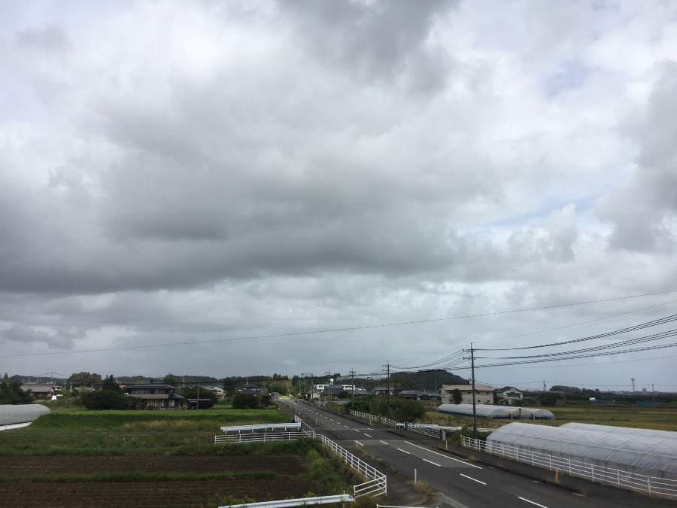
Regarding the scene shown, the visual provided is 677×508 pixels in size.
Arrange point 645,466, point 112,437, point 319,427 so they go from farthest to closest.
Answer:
1. point 319,427
2. point 112,437
3. point 645,466

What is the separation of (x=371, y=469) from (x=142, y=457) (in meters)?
19.9

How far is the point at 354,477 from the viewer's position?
28.4 meters

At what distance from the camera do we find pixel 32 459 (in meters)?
38.4

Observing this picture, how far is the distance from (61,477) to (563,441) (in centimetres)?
3070

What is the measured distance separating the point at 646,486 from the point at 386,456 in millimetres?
18550

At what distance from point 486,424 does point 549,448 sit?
1305 inches

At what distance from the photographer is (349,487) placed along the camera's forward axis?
2358 centimetres

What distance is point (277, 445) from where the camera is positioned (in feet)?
145

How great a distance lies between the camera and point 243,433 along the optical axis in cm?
5438

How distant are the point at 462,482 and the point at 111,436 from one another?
135 feet

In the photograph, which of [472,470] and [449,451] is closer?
[472,470]

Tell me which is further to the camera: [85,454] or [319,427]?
[319,427]

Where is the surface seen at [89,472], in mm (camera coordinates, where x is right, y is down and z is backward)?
(-15930, 13978, -32469)

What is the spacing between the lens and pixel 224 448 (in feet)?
138

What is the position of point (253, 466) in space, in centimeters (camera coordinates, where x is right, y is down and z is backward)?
(-604, 1500, -3584)

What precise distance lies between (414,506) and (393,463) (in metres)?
14.1

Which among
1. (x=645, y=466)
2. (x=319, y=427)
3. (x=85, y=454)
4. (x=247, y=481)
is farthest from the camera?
(x=319, y=427)

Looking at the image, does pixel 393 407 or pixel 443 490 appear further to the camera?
pixel 393 407

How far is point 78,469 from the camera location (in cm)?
3378

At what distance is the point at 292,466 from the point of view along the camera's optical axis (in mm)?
36062

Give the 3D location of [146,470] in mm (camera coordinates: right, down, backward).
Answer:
(-12516, 14108, -33000)

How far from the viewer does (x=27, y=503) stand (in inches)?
932
